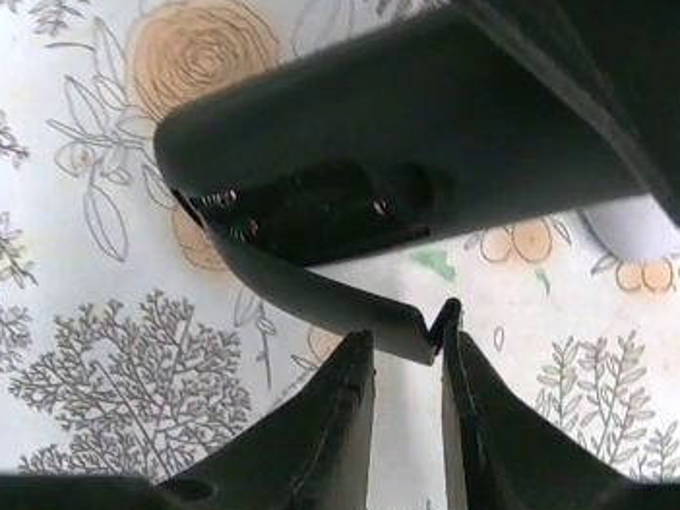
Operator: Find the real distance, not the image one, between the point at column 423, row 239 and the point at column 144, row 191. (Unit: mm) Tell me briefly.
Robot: They're about 88 mm apart.
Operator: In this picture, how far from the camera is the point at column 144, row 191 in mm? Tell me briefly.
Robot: Approximately 205 mm.
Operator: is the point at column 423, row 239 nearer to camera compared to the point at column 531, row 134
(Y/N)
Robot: N
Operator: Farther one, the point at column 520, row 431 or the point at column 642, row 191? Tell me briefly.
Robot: The point at column 642, row 191 is deeper.
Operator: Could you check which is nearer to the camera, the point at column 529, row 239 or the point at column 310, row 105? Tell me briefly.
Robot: The point at column 310, row 105, I think.
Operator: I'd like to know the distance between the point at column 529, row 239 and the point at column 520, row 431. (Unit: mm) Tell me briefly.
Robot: My estimate is 117 mm.
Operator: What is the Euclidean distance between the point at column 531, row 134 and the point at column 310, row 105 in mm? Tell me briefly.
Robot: I'd say 40 mm.
